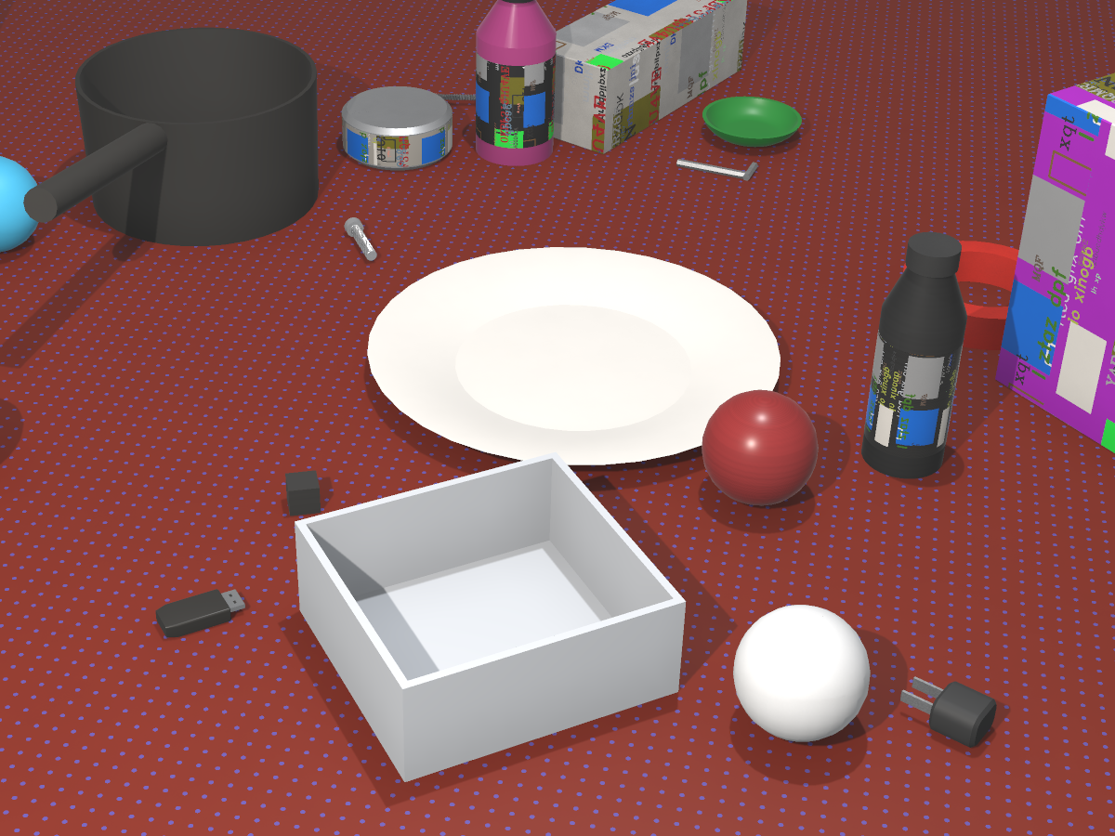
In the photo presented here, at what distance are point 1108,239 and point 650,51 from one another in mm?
488

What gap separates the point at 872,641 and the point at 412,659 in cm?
24.4

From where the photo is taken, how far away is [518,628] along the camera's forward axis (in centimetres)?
101.0

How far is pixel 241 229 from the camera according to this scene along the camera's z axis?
135.2cm

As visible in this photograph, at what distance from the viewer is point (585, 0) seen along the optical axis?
1756 millimetres

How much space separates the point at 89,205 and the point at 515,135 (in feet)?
1.051

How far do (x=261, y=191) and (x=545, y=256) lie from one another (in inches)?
8.16

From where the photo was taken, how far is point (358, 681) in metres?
0.950

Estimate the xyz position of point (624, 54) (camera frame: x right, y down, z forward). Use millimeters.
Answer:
(52, -281, 1476)

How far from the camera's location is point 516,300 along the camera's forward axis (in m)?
1.287

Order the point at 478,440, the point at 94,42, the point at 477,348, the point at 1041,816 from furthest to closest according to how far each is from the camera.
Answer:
the point at 94,42 → the point at 477,348 → the point at 478,440 → the point at 1041,816

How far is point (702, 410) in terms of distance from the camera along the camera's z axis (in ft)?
3.854

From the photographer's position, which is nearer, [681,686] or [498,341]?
[681,686]

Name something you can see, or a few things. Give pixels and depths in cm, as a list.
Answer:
- box (640,65): 149.0 cm
- plug (954,711): 94.2 cm

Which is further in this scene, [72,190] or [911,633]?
[72,190]

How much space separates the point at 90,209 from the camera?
1.392 meters

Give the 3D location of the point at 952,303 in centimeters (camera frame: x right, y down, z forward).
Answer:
(22.4, -6.5, 108.3)

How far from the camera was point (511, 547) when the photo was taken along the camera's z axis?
3.489 ft
